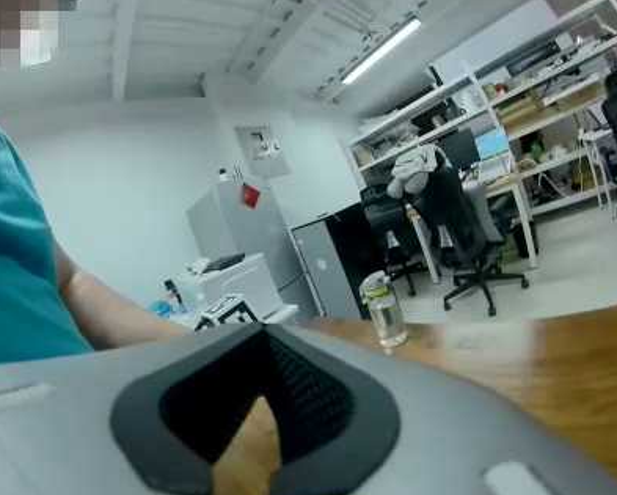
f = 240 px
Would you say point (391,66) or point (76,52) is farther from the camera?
Point (391,66).

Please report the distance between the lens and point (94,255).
1.88 meters.

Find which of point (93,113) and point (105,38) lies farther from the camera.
Point (93,113).

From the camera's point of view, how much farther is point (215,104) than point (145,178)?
0.48 meters.

